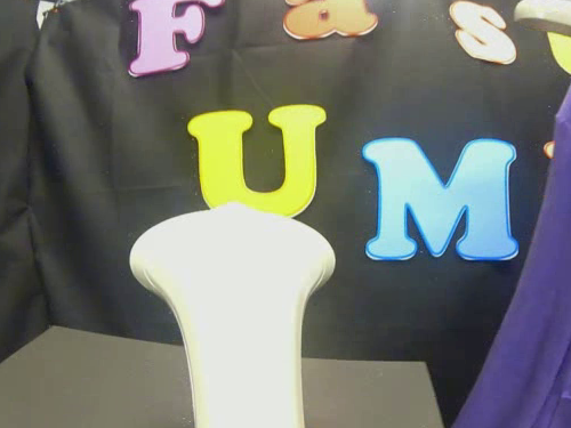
Question: Does the gap between the lens and the flat grey tabletop @ (63,408) exceed 16 cm? Write 1 for yes and 0 for no.
Answer: 1

Question: Guess how far pixel (35,139) is from the lens.
Answer: ~75.2 cm

Question: What depth would a depth sensor at the camera report for pixel (490,169)?
Answer: ~76.4 cm

